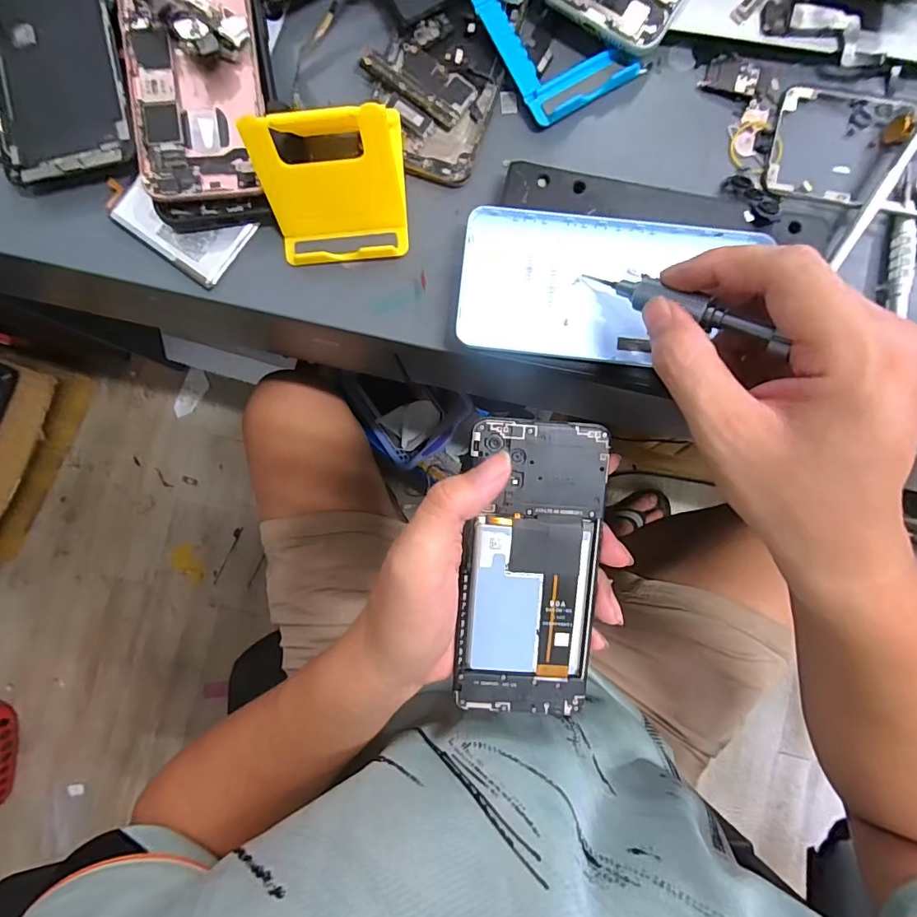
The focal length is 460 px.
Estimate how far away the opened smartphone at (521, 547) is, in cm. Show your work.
Edges: (541, 422), (519, 711)
Real span across the view ≈ 15.4 cm
Span in the image = √((541 − 519)² + (711 − 422)²) = 290 px
Depth = focal length × real span ÷ span in the image = 460 × 15.4 ÷ 290 = 24.4 cm
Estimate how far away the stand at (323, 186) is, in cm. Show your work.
Edges: (239, 134), (401, 134)
Real span across the view ≈ 8.4 cm
Span in the image = 401 − 239 = 162 px
Depth = focal length × real span ÷ span in the image = 460 × 8.4 ÷ 162 = 23.9 cm
